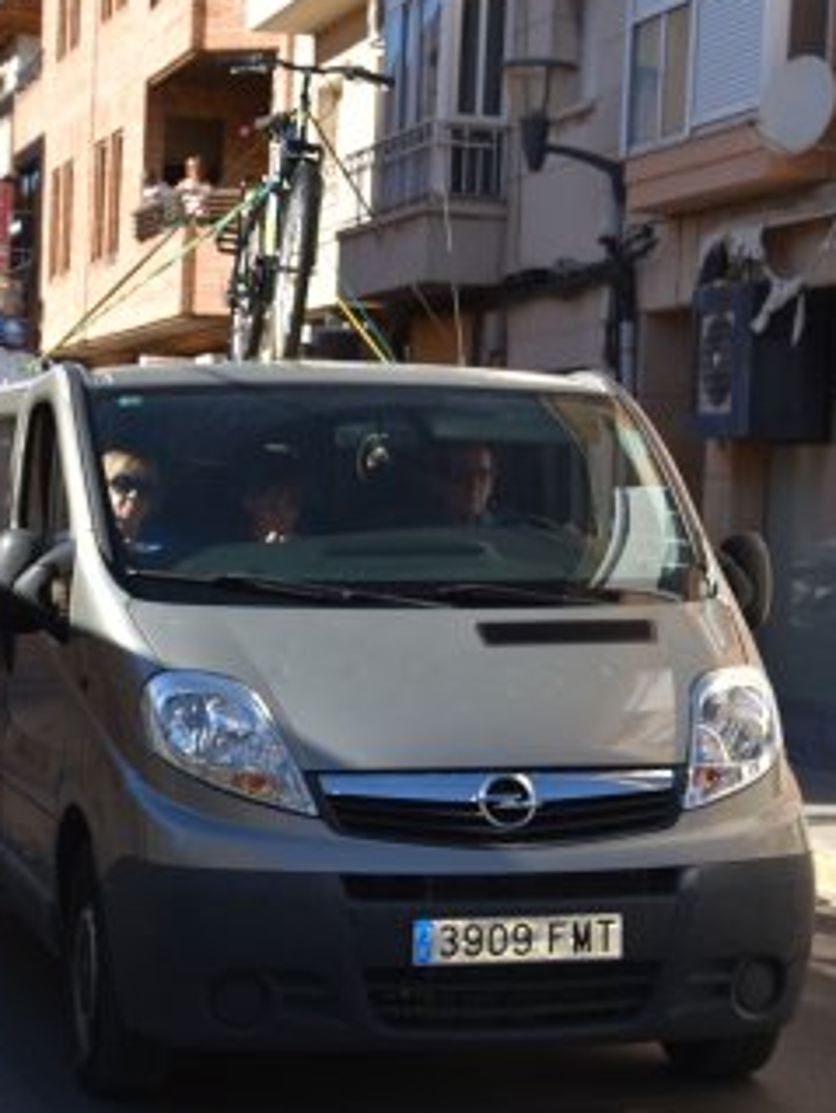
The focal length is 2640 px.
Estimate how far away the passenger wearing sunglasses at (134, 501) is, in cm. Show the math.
Edge pixels: (127, 449), (143, 555)
Actual span ≈ 30.9 cm
Span in the image = √((143 - 127)² + (555 - 449)²) = 107 px
Distance = focal length × actual span / span in the image = 2640 × 30.9 / 107 = 762.4 cm
